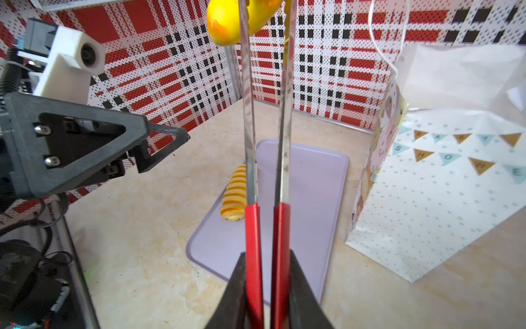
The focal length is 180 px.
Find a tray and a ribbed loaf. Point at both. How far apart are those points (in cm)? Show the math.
Tray: pixel (310, 185), depth: about 45.0 cm
Ribbed loaf: pixel (235, 193), depth: about 40.6 cm
Difference across the image: about 17.7 cm
Depth difference = 45.0 - 40.6 = 4.4 cm
Total distance = sqrt(difference across the image^2 + depth difference^2) = sqrt(17.7^2 + 4.4^2) = 18.2 cm
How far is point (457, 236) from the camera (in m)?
0.20
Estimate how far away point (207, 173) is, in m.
0.53
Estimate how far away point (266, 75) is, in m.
0.77
